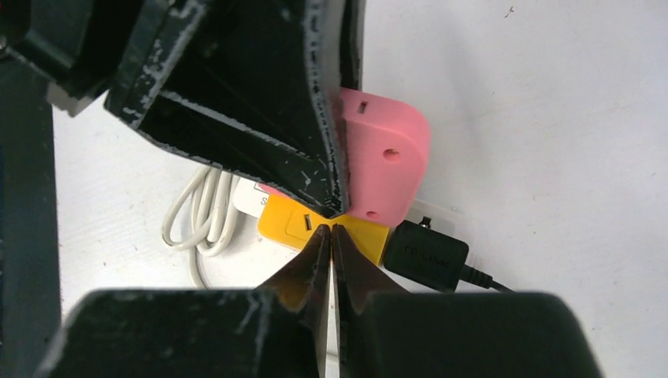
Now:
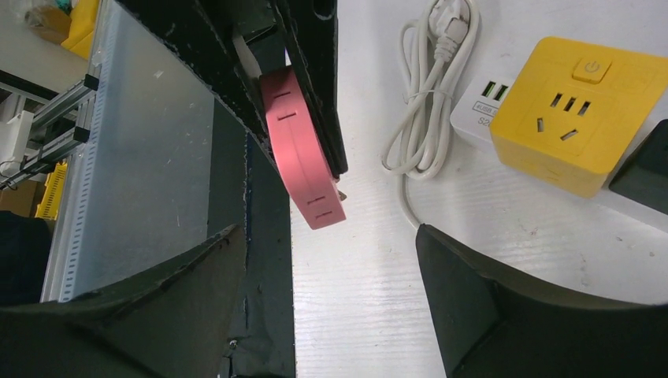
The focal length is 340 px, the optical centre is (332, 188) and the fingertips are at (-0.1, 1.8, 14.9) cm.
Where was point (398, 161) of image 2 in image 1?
[185, 233]
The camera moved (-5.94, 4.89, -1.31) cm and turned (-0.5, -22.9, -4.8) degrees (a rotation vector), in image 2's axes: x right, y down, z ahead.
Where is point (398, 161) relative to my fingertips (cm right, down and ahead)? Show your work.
Same point in image 1: (185, 233)
Lens distortion: small
Without the rotation = (185, 233) rotated by (0.5, 22.9, 4.8) degrees = (326, 220)
Parallax in x = 326 − 398 = -72 px
Pixels from centre = 326 − 332 = -6 px
Depth = (focal length × move right − pixels from centre × move ahead) / parallax = (340 × (-5.94) − (-6) × (-1.31)) / (-72) = (-2019.6 − 7.86) / (-72) = -2027.46 / (-72) = 28.2 cm
Right of the camera = (x − centre x) × depth / focal length = (398 − 332) × 28.2 / 340 = 5.5 cm
Down from the camera = (y − centre y) × depth / focal length = (161 − 188) × 28.2 / 340 = -2.2 cm
From the fingertips = (right, down, depth) − fingertips = (5.5, -2.2, 28.2) − (-0.1, 1.8, 14.9) = (5.6, -4.0, 13.3) cm
Between the fingers? no
